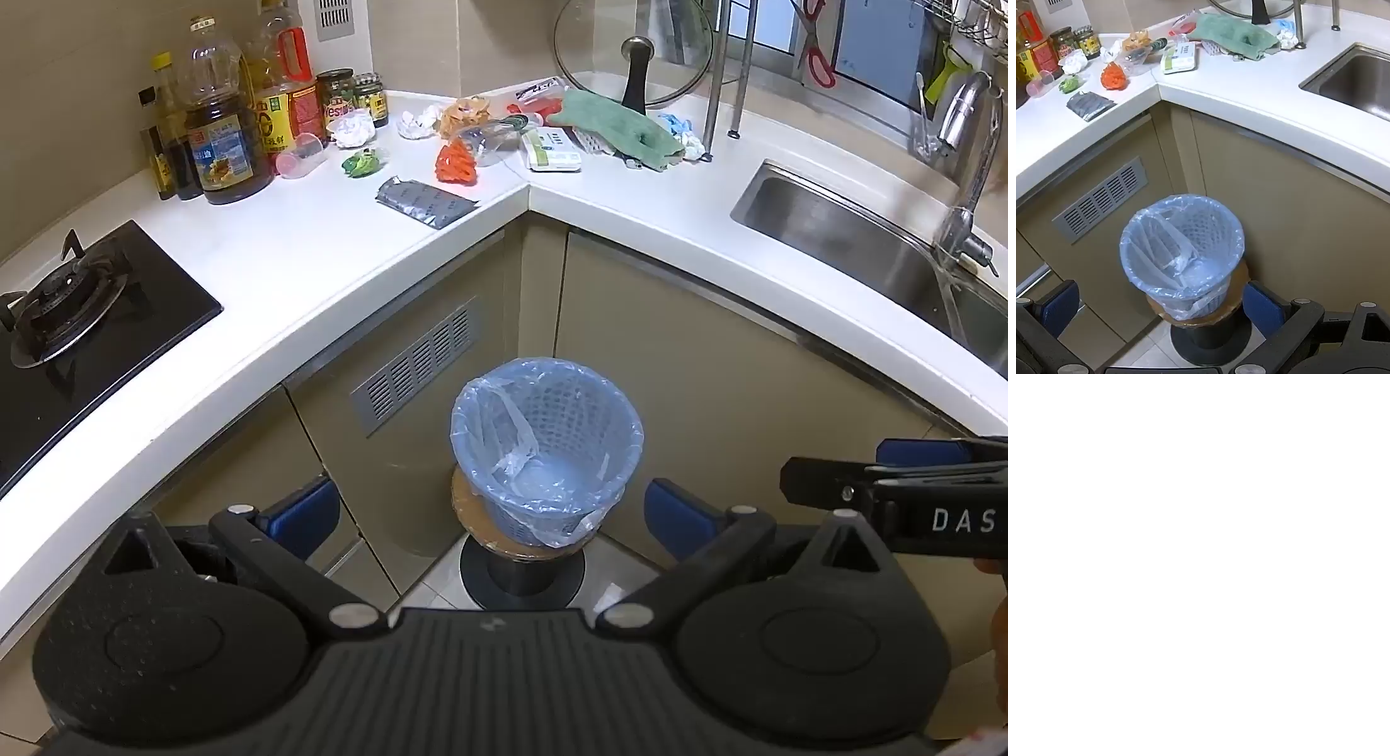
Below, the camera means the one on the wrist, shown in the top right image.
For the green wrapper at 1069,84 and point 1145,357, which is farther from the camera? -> point 1145,357
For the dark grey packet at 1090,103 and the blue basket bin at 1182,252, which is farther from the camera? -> the blue basket bin
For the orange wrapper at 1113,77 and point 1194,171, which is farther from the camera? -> point 1194,171
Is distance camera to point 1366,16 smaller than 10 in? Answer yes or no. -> no
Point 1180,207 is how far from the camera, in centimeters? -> ~65.8 cm
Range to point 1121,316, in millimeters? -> ~821 mm
